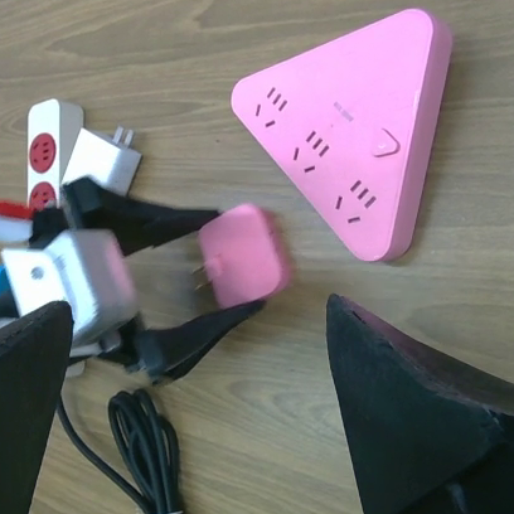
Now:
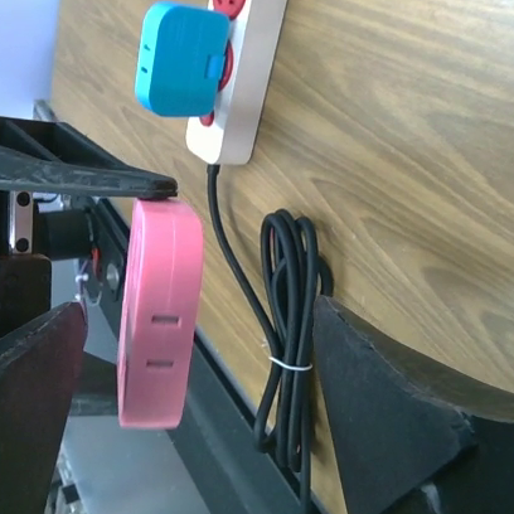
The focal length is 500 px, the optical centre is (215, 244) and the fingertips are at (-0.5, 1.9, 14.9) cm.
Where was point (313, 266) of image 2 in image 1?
[156, 425]
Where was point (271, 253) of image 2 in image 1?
[122, 433]
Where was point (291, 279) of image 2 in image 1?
[144, 442]
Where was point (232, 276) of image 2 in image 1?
[91, 467]
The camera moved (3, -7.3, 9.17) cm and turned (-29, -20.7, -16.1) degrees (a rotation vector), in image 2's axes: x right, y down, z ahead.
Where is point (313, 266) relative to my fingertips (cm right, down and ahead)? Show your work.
Match in image 1: (156, 425)
Lens distortion: small
Corrected for the turn = (156, 425) rotated by (29, 20.7, 16.1) degrees = (328, 168)
Disparity in y = 168 - 266 = -98 px
Pixels from centre = 168 - 244 = -76 px
Depth = (focal length * move down - pixels from centre * move ahead) / disparity = (500 * (-7.3) - (-76) * 9.17) / (-98) = (-3650 - (-696.92)) / (-98) = -2953.08 / (-98) = 30.1 cm
Right of the camera = (x - centre x) * depth / focal length = (313 - 215) * 30.1 / 500 = 5.9 cm
Down from the camera = (y - centre y) * depth / focal length = (266 - 244) * 30.1 / 500 = 1.3 cm
Offset = (right, down, depth) - fingertips = (5.9, 1.3, 30.1) - (-0.5, 1.9, 14.9) = (6.4, -0.6, 15.2) cm
Between the fingers? no
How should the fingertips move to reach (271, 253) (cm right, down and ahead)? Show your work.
Match in image 1: (122, 433)
Lens distortion: small
Corrected for the turn = (122, 433) rotated by (29, 20.7, 16.1) degrees = (295, 165)
Disparity in y = 165 - 253 = -88 px
Pixels from centre = 165 - 244 = -79 px
Depth = (focal length * move down - pixels from centre * move ahead) / disparity = (500 * (-7.3) - (-79) * 9.17) / (-88) = (-3650 - (-724.43)) / (-88) = -2925.57 / (-88) = 33.2 cm
Right of the camera = (x - centre x) * depth / focal length = (271 - 215) * 33.2 / 500 = 3.7 cm
Down from the camera = (y - centre y) * depth / focal length = (253 - 244) * 33.2 / 500 = 0.6 cm
Offset = (right, down, depth) - fingertips = (3.7, 0.6, 33.2) - (-0.5, 1.9, 14.9) = (4.2, -1.3, 18.3) cm
Between the fingers? no
